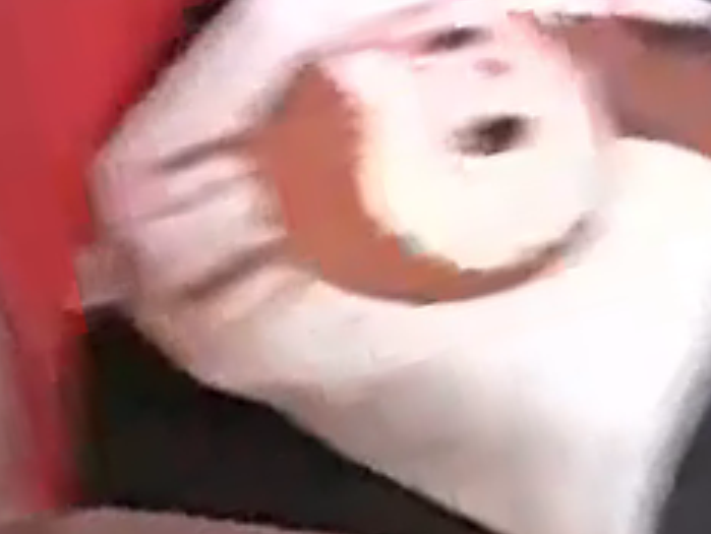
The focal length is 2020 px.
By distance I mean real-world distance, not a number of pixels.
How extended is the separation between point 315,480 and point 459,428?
0.093m

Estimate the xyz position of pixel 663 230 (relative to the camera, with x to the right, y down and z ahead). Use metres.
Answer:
(0.177, -0.021, 1.154)

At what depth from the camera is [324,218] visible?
1.139 meters

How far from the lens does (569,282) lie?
113.6cm

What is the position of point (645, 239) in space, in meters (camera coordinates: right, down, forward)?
(0.166, -0.016, 1.149)

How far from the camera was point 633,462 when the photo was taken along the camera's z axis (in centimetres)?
111.5

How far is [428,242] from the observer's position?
112.0 centimetres

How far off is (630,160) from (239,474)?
288 mm

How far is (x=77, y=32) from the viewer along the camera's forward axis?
1252 mm

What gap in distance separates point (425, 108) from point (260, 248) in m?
0.123

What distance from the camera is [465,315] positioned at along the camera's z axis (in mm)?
1115

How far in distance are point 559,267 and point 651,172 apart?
8.4 cm

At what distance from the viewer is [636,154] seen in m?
1.170

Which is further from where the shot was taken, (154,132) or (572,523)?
(154,132)

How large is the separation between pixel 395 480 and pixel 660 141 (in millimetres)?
256

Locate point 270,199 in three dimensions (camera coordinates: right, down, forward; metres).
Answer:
(-0.049, -0.039, 1.166)

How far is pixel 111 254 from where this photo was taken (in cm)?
118.6

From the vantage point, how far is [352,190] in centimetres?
113.7

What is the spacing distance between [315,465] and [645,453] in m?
0.185
